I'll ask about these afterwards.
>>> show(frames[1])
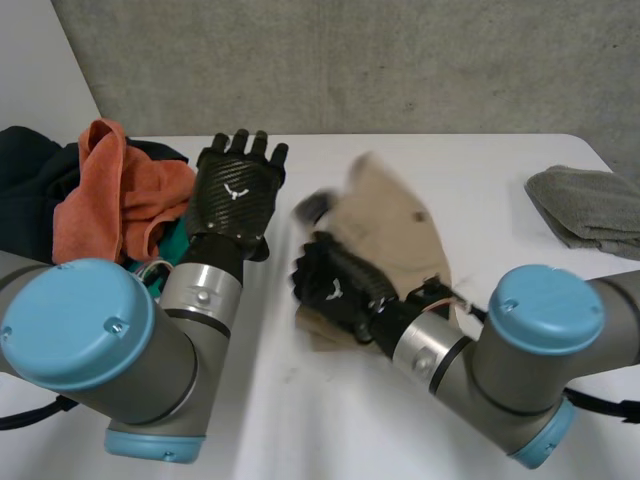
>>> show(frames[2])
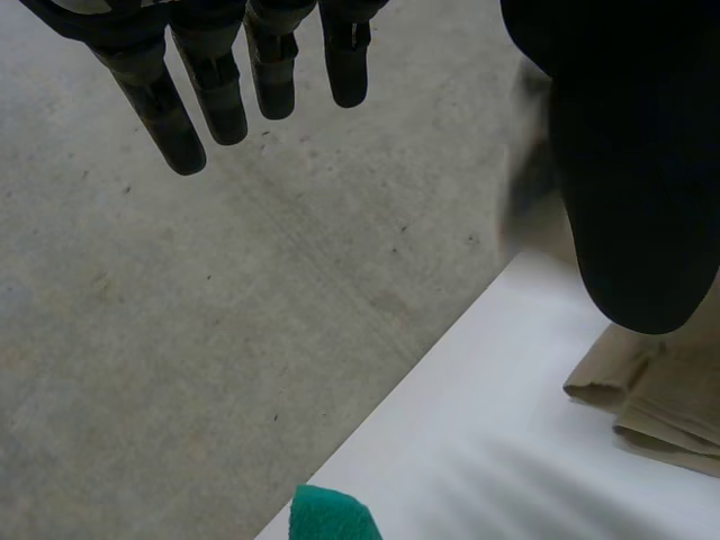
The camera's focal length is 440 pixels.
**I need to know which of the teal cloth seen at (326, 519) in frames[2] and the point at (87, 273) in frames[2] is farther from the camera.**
The point at (87, 273) in frames[2].

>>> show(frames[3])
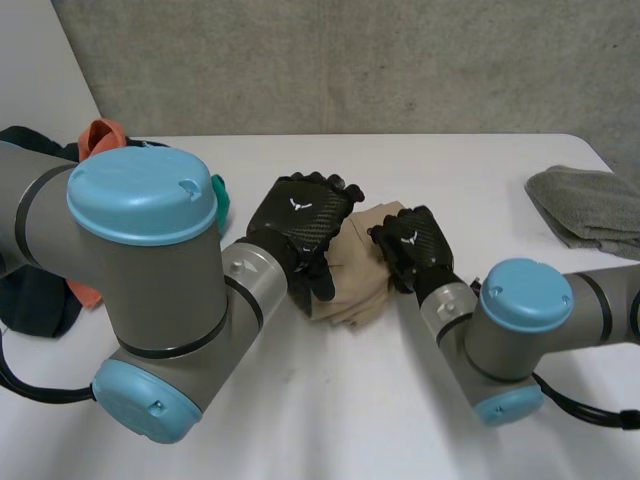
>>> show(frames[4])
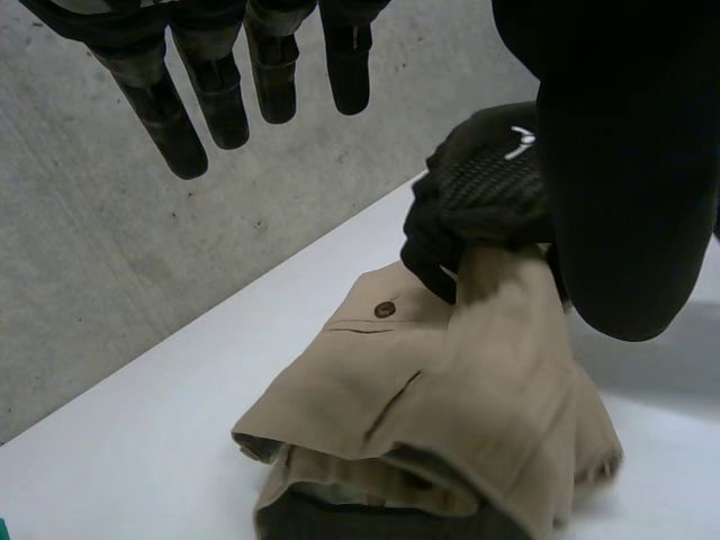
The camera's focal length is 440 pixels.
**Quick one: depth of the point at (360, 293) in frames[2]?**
Around 27.3 inches.

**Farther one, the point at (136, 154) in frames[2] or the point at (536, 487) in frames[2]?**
The point at (136, 154) in frames[2].

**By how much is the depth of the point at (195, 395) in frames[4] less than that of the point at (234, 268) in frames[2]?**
8.2 inches.

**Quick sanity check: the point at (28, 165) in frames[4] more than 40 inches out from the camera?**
No.

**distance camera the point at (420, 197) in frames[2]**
Around 28.7 inches.

